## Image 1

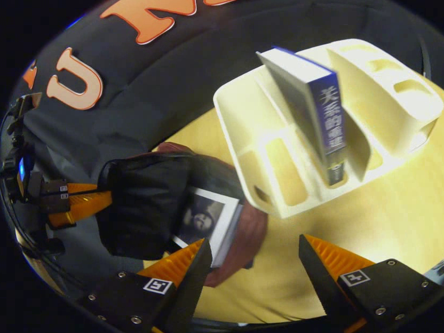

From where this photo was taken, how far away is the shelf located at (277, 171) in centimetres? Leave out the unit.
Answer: 33.4
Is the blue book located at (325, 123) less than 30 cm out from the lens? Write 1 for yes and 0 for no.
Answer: 1
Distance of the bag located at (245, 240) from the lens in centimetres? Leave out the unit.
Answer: 27.3
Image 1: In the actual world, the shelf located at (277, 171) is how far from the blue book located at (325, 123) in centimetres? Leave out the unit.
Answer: 20.1
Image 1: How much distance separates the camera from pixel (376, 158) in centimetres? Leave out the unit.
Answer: 21.7
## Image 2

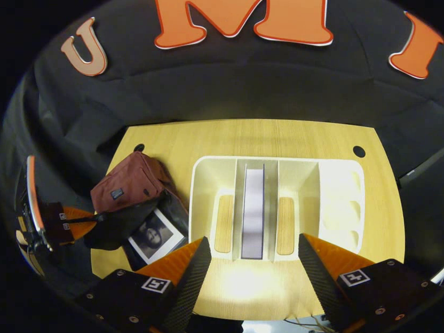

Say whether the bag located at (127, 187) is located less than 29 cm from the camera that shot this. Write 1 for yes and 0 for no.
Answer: 0
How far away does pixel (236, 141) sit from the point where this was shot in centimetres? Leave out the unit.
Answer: 58.0
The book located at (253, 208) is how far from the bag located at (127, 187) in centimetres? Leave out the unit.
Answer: 39.6
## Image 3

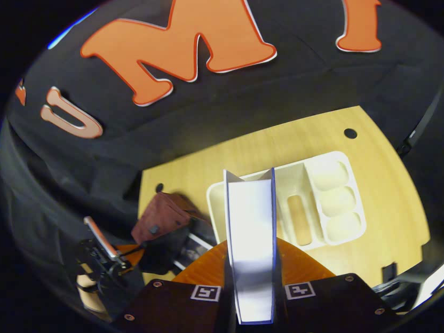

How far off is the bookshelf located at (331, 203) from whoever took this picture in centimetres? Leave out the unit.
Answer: 30.4
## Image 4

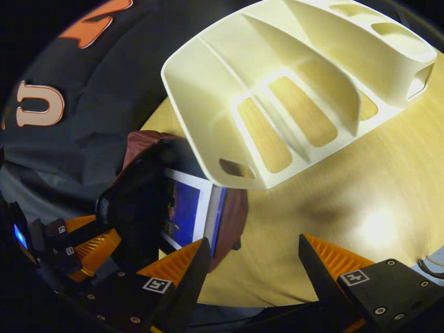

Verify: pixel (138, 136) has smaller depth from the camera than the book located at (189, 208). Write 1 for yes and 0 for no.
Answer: 0
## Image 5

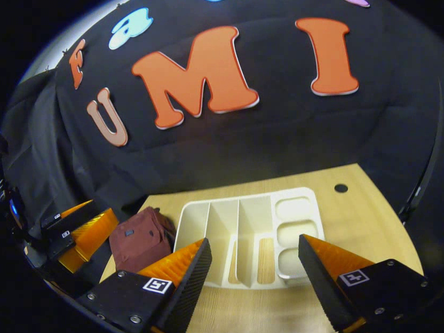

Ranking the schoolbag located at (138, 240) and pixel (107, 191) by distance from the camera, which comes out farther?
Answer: pixel (107, 191)
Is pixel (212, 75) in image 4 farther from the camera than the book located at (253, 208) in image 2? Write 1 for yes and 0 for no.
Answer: 1
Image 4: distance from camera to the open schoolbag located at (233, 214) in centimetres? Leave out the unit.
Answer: 26.3
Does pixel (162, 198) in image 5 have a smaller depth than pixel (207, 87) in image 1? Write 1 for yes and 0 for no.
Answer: 0
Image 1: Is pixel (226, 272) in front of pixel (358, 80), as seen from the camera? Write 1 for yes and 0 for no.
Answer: 0
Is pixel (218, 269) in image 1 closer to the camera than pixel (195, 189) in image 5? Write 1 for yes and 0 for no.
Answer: 1
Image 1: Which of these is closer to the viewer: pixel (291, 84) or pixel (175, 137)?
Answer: pixel (291, 84)
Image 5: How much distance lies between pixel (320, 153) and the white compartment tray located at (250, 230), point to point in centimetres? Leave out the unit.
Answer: 39.7
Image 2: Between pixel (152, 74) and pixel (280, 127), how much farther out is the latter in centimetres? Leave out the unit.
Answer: 21.1
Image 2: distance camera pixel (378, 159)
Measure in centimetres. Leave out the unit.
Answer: 43.1
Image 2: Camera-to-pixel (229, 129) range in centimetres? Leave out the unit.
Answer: 61.5
